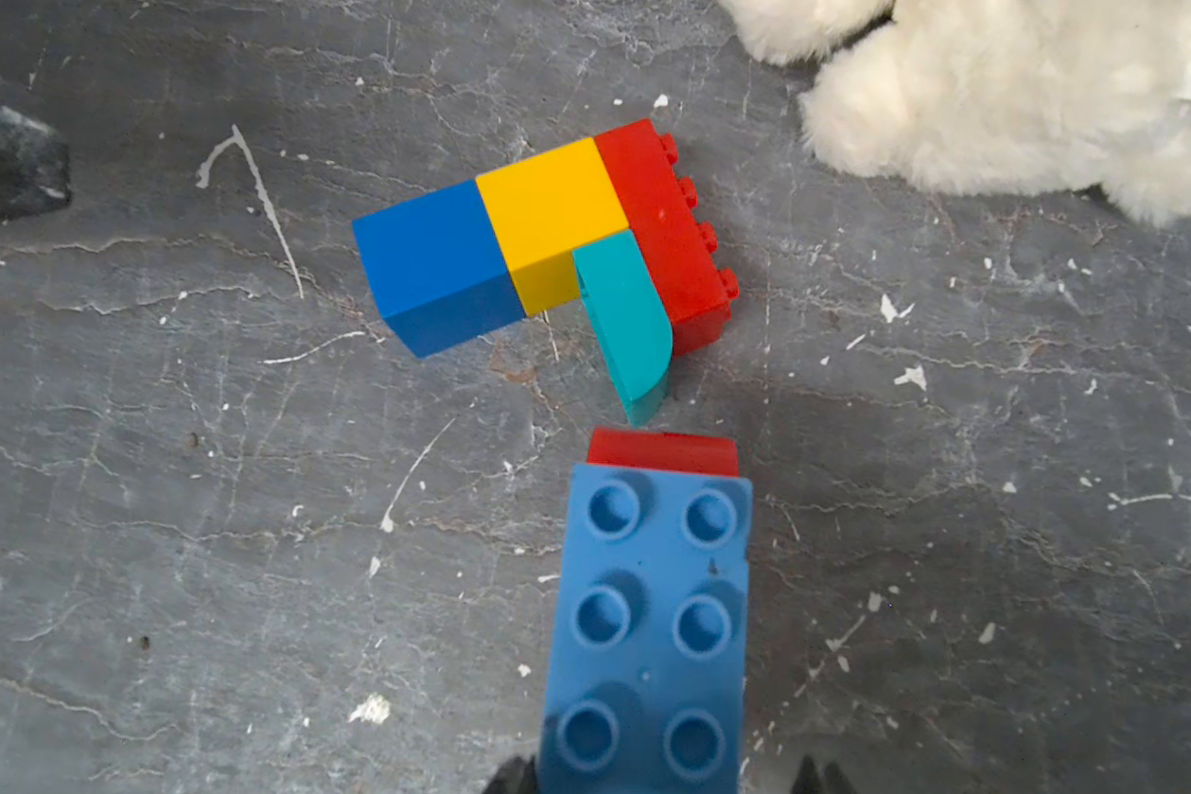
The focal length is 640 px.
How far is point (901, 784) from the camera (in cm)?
18.8
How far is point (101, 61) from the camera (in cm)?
22.8
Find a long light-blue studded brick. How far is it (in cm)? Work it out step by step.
Location: (648, 695)
Edge pixels: (547, 672), (744, 682)
Span in pixels = sqrt((744 - 547)^2 + (682 - 672)^2) = 197 px
Actual span ≈ 2.8 cm
Distance = focal length * actual span / span in pixels = 640 * 2.8 / 197 = 9.1 cm
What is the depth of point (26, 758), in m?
0.18
